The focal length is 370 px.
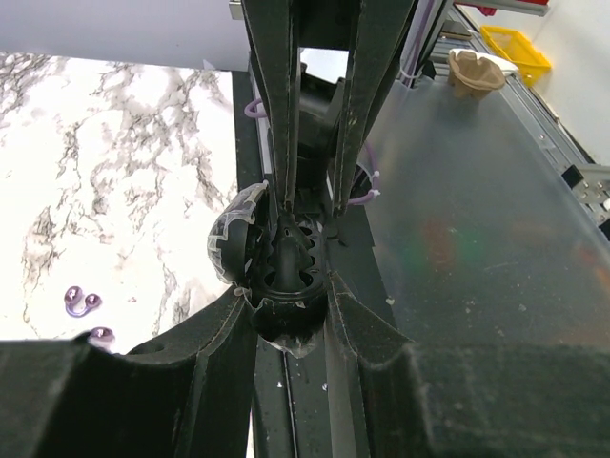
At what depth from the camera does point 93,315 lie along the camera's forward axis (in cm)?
34.6

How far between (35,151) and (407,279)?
47.1 centimetres

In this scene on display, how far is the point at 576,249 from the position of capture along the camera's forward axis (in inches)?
20.78

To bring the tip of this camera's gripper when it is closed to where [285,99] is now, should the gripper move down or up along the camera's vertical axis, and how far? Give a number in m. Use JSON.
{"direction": "up", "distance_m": 0.064}

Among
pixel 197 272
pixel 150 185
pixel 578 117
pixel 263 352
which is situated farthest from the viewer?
pixel 578 117

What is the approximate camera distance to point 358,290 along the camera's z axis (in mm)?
416

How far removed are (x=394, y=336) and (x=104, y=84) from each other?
0.607 m

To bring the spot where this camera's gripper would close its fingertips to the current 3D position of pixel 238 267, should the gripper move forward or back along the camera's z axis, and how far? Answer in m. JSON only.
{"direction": "back", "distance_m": 0.043}

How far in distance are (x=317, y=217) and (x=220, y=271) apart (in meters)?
0.356

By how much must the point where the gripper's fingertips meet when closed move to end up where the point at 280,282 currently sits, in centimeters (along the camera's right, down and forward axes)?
(-0.2, -0.4, -3.7)

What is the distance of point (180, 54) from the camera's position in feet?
2.062

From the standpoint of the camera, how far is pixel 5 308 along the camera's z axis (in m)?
0.333

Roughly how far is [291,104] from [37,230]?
37.8 centimetres

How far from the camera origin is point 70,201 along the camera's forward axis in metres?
0.412

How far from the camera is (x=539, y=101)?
2.561 feet

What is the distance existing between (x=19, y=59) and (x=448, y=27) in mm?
874

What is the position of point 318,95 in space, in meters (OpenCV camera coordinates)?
(0.011, -0.139, 0.376)

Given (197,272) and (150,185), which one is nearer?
(197,272)

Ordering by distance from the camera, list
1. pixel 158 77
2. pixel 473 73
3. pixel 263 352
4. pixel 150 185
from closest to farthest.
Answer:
pixel 263 352 < pixel 150 185 < pixel 158 77 < pixel 473 73

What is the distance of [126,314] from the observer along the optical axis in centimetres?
35.2

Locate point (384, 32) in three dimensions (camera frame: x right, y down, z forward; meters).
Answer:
(0.024, -0.063, 0.117)

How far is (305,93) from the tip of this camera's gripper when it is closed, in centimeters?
27.9

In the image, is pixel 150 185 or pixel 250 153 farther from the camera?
pixel 250 153

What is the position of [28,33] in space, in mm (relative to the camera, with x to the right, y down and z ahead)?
(-425, -303, 563)

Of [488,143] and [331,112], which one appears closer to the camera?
[331,112]

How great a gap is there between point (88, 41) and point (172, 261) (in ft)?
1.429

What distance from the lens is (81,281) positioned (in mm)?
362
